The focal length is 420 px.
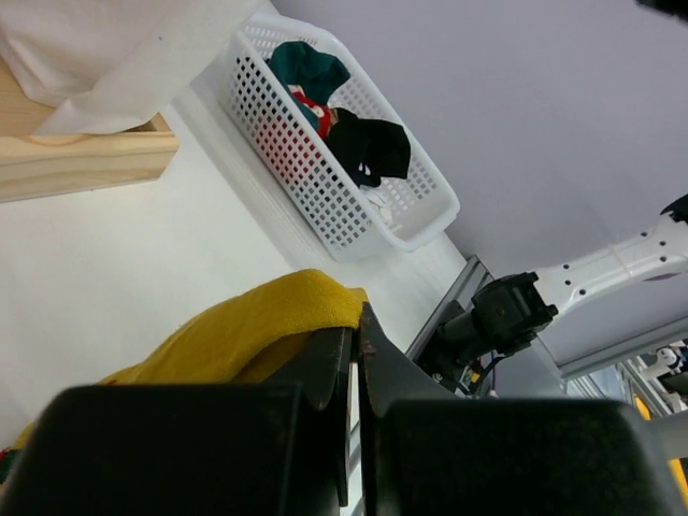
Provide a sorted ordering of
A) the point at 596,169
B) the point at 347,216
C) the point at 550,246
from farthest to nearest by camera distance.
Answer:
the point at 550,246
the point at 596,169
the point at 347,216

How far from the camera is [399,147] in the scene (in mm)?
626

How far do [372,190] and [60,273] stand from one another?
1.472 feet

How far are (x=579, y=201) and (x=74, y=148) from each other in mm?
756

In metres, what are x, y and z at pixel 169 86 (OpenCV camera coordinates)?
(-0.128, -0.122, 0.295)

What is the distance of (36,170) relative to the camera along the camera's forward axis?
29.3 cm

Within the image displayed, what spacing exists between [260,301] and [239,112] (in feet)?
1.469

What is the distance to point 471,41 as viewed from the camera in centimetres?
74.1

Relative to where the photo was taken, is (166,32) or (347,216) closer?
(166,32)

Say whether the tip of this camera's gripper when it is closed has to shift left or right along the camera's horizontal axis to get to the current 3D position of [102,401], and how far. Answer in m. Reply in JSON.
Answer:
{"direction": "left", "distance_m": 0.021}

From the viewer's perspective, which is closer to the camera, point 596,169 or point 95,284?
point 95,284

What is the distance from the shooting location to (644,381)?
1.193 metres

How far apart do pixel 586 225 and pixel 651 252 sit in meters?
0.276

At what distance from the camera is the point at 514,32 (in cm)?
70.6

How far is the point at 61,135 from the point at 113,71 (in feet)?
0.197

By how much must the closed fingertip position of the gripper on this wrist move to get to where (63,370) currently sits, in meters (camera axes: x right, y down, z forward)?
(-0.187, 0.054, 0.122)

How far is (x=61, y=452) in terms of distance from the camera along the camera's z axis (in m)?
0.032

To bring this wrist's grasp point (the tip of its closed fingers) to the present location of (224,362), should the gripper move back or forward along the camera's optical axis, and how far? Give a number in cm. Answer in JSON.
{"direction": "back", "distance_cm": 3.4}

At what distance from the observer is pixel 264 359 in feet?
0.376

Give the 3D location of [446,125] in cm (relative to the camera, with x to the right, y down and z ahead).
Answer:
(18.7, -25.7, 80.8)

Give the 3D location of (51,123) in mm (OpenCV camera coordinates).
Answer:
(-228, -103, 317)

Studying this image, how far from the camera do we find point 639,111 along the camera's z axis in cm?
66.2

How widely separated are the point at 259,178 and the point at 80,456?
19.94 inches

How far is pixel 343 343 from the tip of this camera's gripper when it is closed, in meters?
0.046

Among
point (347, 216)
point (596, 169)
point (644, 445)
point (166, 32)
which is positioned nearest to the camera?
point (644, 445)

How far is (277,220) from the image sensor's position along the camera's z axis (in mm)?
499

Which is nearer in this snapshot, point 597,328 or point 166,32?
point 166,32
